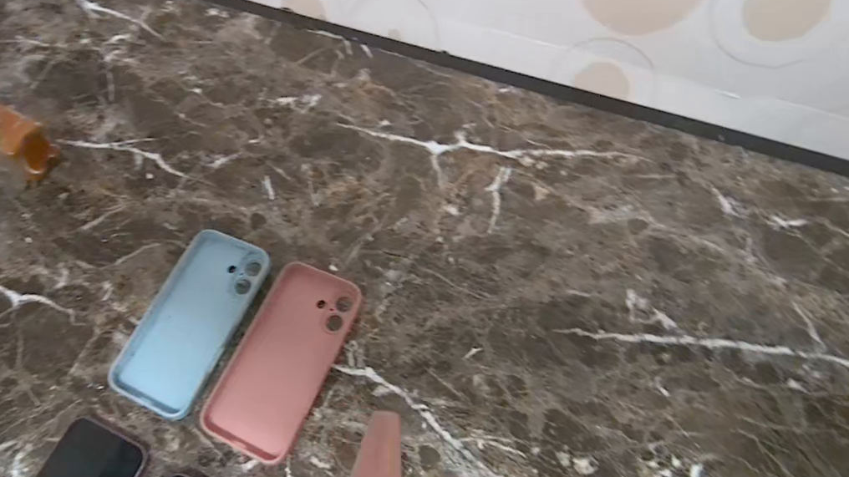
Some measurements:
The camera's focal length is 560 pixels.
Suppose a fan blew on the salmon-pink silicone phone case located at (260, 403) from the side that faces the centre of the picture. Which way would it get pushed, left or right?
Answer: Left
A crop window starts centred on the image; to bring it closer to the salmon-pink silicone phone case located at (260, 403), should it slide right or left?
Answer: Left
